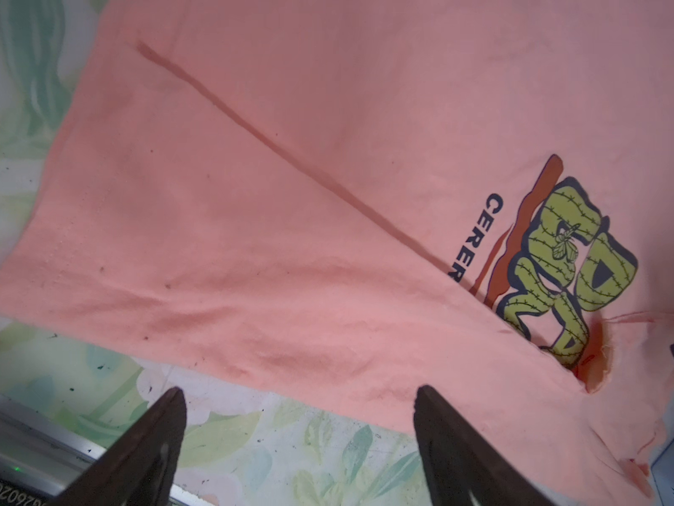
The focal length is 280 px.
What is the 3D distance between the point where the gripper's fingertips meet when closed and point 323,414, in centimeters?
12.7

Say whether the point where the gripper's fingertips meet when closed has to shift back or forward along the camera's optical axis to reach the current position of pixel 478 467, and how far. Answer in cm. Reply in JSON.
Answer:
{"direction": "back", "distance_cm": 2.5}

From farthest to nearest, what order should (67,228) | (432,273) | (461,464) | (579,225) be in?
(579,225), (432,273), (67,228), (461,464)

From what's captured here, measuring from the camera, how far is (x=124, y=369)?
0.144m

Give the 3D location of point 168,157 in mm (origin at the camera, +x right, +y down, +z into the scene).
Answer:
(-82, -44, 128)

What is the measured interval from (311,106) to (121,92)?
0.091 meters

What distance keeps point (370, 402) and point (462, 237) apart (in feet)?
0.425

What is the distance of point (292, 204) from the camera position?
0.159 m

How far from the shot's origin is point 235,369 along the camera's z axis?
0.169 metres

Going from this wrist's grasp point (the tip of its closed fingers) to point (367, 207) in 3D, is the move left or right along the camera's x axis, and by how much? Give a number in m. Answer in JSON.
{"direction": "right", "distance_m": 0.030}

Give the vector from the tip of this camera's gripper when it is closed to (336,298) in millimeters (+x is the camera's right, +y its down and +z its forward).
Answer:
(11, -21, 85)

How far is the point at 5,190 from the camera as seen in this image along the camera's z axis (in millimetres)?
106

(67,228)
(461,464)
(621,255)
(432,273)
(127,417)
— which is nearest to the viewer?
(461,464)

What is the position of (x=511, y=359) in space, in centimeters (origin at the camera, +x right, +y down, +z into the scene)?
(14.0, 8.1, 25.5)

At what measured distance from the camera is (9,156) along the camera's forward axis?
10.4 centimetres

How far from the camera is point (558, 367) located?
29.2 cm

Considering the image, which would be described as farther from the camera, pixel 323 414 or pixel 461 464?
pixel 323 414

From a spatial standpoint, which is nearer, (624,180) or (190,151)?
(190,151)

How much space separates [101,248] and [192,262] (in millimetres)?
42

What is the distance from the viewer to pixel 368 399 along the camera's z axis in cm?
21.3

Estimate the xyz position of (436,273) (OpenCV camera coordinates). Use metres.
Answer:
(0.066, 0.012, 0.204)

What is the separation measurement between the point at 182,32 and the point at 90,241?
0.101m

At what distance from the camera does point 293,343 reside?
17.8cm

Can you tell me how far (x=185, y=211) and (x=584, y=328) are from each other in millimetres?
363

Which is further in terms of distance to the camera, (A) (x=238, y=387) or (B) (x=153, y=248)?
(A) (x=238, y=387)

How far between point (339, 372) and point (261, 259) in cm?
9.3

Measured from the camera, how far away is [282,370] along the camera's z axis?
181 mm
